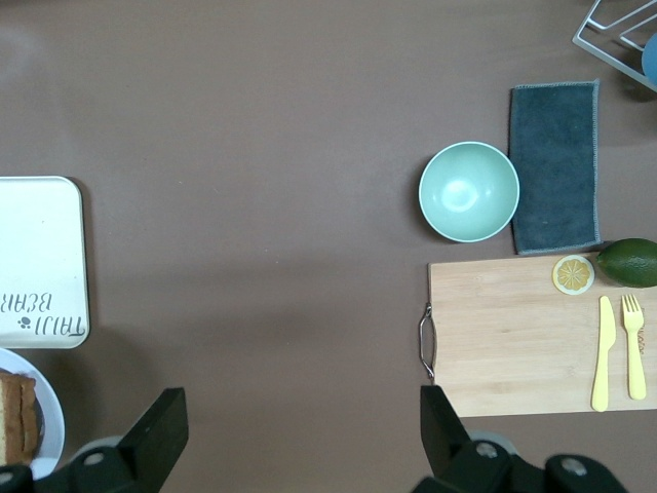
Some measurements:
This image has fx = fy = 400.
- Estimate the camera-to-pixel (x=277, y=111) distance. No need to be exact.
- 23 inches from the camera.
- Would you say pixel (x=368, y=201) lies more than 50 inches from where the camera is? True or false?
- false
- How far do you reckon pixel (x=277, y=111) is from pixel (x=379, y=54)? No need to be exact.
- It's about 7 inches.
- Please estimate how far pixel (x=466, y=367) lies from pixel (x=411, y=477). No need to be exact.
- 8 inches or so.
